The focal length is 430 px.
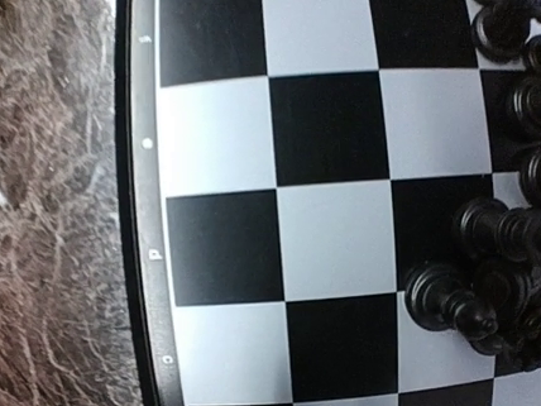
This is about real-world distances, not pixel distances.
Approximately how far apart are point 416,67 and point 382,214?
44mm

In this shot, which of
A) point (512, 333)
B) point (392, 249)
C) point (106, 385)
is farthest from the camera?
point (106, 385)

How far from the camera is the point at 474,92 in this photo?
0.12 meters

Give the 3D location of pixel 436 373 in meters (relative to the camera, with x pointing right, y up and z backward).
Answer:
(0.049, -0.051, -0.116)

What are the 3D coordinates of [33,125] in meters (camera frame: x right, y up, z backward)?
(-0.086, 0.028, -0.140)

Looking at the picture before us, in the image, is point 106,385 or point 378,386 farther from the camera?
point 106,385

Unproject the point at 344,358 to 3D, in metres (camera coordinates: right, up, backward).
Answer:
(0.021, -0.044, -0.117)

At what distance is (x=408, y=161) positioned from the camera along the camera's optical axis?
116 millimetres

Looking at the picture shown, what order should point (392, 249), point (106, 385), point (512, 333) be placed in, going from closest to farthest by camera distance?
point (512, 333), point (392, 249), point (106, 385)

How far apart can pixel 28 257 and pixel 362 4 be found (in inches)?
5.53

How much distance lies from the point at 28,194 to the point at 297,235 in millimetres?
98

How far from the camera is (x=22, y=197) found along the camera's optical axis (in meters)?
0.14

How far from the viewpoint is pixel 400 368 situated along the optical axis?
0.12 meters

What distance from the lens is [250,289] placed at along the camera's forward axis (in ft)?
0.39

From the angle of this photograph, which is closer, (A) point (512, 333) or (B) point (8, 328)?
(A) point (512, 333)

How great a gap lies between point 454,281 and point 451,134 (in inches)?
1.64

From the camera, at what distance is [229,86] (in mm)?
119

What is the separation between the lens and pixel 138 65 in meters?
0.12

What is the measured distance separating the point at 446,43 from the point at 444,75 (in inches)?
0.41

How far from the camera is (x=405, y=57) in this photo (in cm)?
11.6

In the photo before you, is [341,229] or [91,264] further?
[91,264]

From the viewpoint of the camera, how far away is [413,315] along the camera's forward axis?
111 millimetres

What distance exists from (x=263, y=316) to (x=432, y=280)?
47 millimetres
